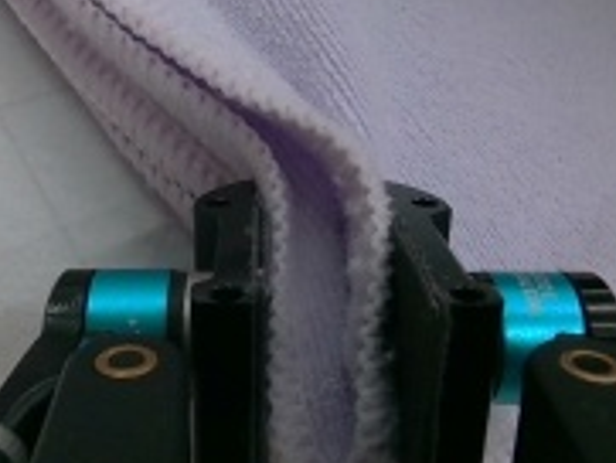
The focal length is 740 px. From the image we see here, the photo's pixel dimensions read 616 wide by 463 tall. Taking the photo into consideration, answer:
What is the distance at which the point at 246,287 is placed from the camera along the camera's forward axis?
0.238 feet

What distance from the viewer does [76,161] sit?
11.1 cm

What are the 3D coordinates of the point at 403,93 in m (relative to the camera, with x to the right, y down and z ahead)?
(0.017, -0.025, 0.137)

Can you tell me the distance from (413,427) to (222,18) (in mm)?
70

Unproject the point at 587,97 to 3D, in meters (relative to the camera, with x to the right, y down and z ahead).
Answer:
(0.060, -0.029, 0.166)

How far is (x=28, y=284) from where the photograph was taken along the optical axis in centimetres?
10.0

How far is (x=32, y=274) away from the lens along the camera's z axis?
0.332ft

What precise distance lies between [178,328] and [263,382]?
1.0 centimetres

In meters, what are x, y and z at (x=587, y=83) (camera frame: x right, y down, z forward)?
(0.061, -0.033, 0.168)

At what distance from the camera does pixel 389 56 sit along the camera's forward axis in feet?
0.466

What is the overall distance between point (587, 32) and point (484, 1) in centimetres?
2.7

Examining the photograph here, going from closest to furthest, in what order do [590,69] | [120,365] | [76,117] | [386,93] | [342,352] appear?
[120,365] < [342,352] < [76,117] < [386,93] < [590,69]

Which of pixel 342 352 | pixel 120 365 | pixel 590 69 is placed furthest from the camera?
pixel 590 69

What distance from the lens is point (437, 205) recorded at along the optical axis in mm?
95

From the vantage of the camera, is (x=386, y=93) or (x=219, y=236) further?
(x=386, y=93)

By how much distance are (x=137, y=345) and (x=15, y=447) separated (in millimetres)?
14

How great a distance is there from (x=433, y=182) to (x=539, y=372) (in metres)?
0.059

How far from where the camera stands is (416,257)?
0.271 feet

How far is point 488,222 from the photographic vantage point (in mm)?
127

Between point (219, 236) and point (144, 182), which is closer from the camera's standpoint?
point (219, 236)

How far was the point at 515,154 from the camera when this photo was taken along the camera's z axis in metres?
0.142

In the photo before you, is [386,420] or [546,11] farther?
[546,11]
